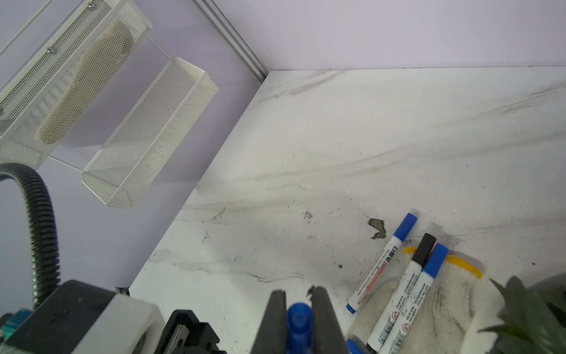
**What is the direct line distance between the spot at (128, 122) and the spot at (505, 100)? Report lengths in cm. Answer in JSON.**
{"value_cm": 71.9}

**What is the distance between the spot at (321, 264) and the spot at (513, 307), measured point to point? Report lengths in cm. Answer in JSON.**
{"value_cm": 25.7}

**Does the spot at (546, 116) lie beyond 10cm of the camera? Answer in JSON.**
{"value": true}

**The spot at (334, 148) is less than 70cm from camera, true? Answer in JSON.**
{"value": true}

